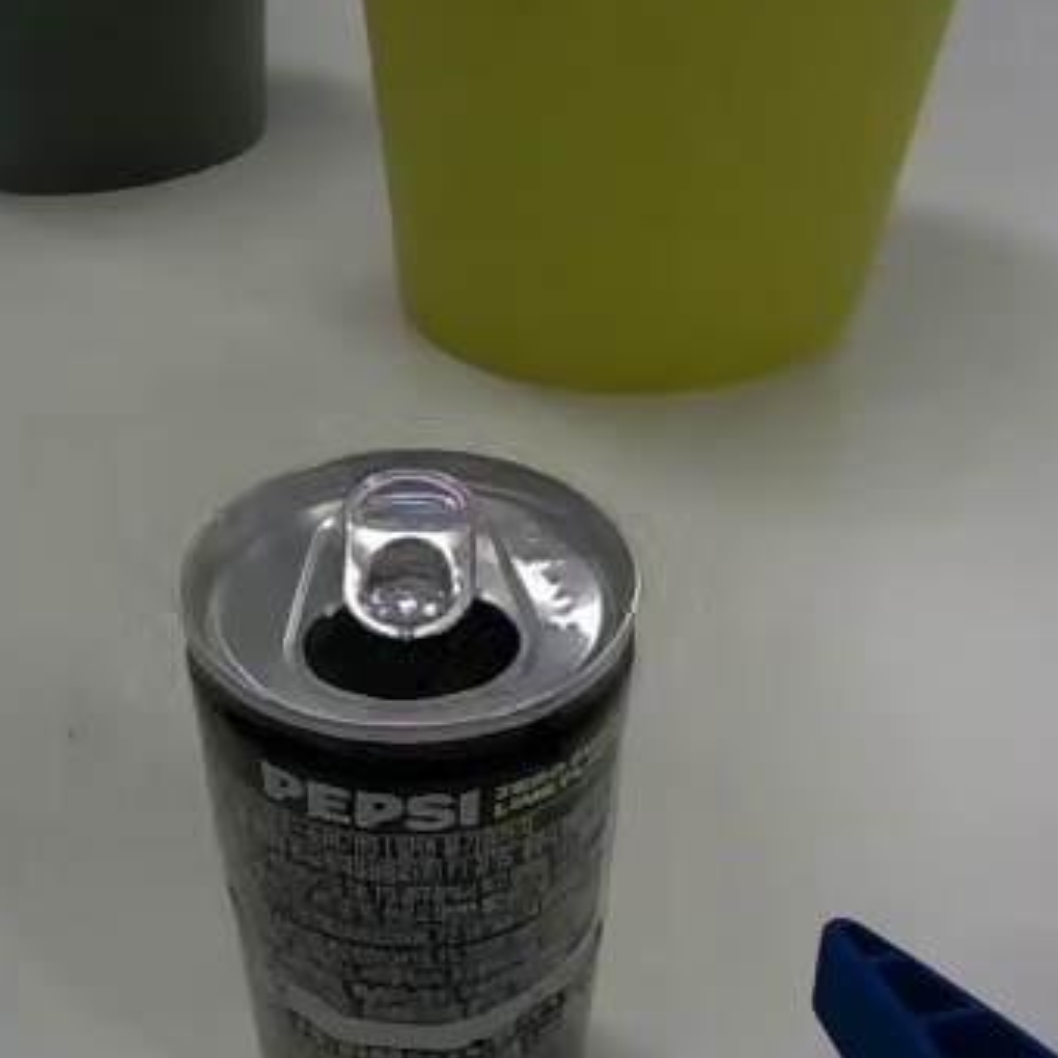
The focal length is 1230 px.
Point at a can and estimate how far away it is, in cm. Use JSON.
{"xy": [412, 732], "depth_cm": 12.1}
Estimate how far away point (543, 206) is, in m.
0.342
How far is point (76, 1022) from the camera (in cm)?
20.6
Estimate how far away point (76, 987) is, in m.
0.212
